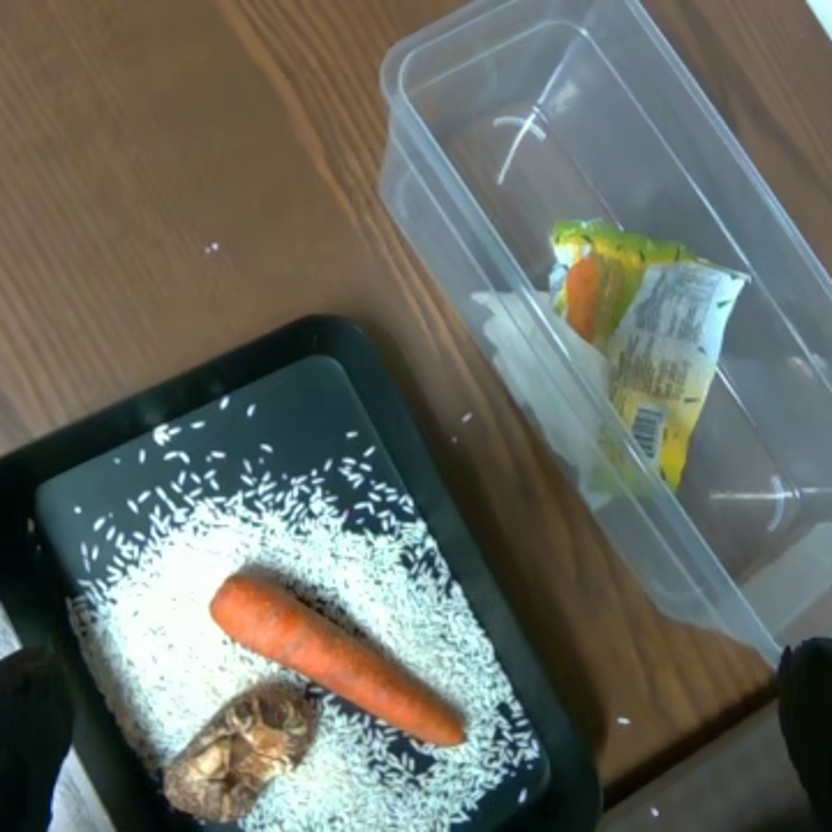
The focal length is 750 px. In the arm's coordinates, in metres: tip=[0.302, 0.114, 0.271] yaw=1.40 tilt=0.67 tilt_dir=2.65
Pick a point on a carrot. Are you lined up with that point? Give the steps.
Carrot: at (262, 613)
Going straight down, the gripper lands at: (283, 581)
Gap right in the image ~ -0.010 m
Gap up in the image ~ -0.013 m
Image right, in the arm's axes = (cos(yaw), sin(yaw)) = (cos(1.40), sin(1.40)) = (0.170, 0.985)
Image up, in the arm's axes = (-sin(yaw), cos(yaw)) = (-0.985, 0.170)
Move = gap right * image right + gap up * image up = -0.010 * (0.170, 0.985) + (-0.013) * (-0.985, 0.170) = (0.011, -0.012) m
Goal = tip + move = (0.302, 0.114) + (0.011, -0.012) = (0.313, 0.102) m
Length of the move = sqrt(0.011**2 + (-0.012)**2) = 0.016 m
Lined up (within 0.02 m)? 0.016 < 0.02, so yes
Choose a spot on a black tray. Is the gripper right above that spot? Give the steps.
Black tray: at (31, 562)
Going straight down, the gripper lands at: (283, 581)
Gap right in the image ~ -0.112 m
Gap up in the image ~ 0.007 m
Image right, in the arm's axes = (cos(yaw), sin(yaw)) = (cos(1.40), sin(1.40)) = (0.170, 0.985)
Image up, in the arm's axes = (-sin(yaw), cos(yaw)) = (-0.985, 0.170)
Move = gap right * image right + gap up * image up = -0.112 * (0.170, 0.985) + 0.007 * (-0.985, 0.170) = (-0.026, -0.109) m
Goal = tip + move = (0.302, 0.114) + (-0.026, -0.109) = (0.276, 0.005) m
Length of the move = sqrt((-0.026)**2 + (-0.109)**2) = 0.112 m
Lined up (within 0.02 m)? 0.112 >= 0.02, so no
